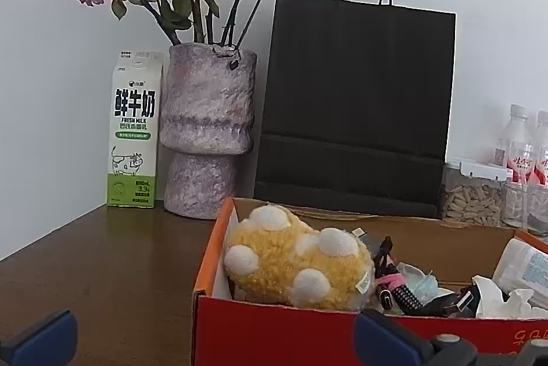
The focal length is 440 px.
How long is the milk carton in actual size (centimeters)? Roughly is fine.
Based on the photo, the length of the milk carton is estimated at 23 cm.
